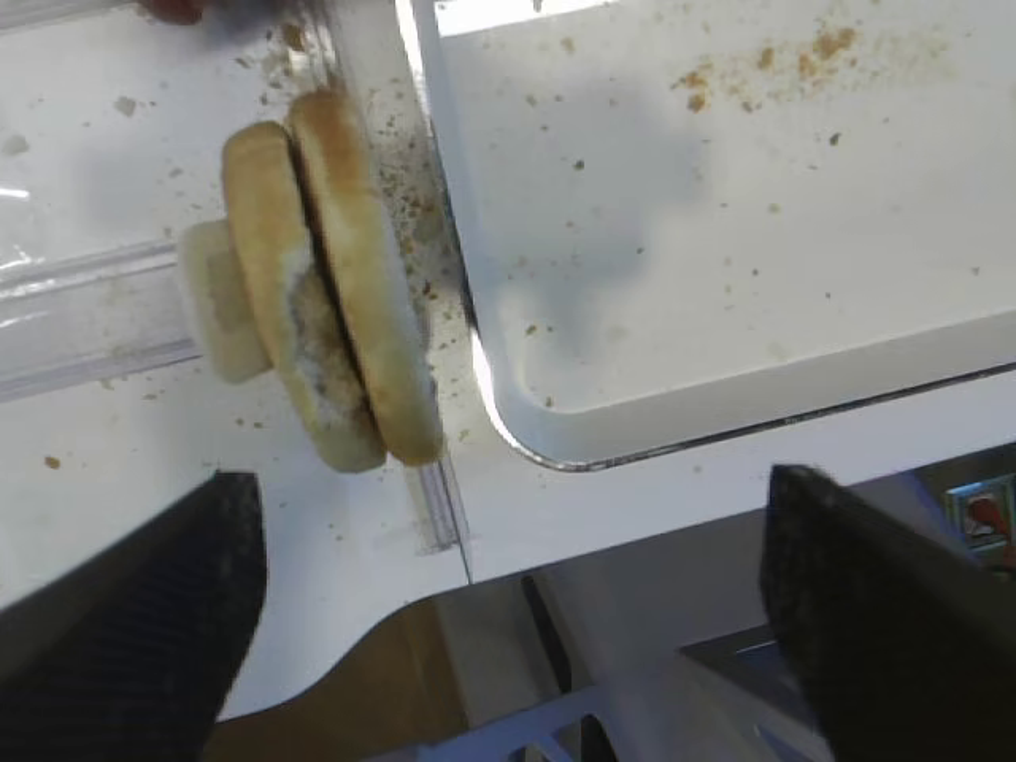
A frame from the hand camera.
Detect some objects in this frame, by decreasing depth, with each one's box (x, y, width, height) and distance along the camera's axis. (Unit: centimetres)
- white tray: [411, 0, 605, 470], 24.6 cm
- clear plastic tube: [0, 243, 198, 159], 23.4 cm
- bread slice: [178, 221, 93, 163], 17.9 cm
- bread slice: [222, 122, 162, 349], 15.4 cm
- bread slice: [289, 90, 154, 375], 14.9 cm

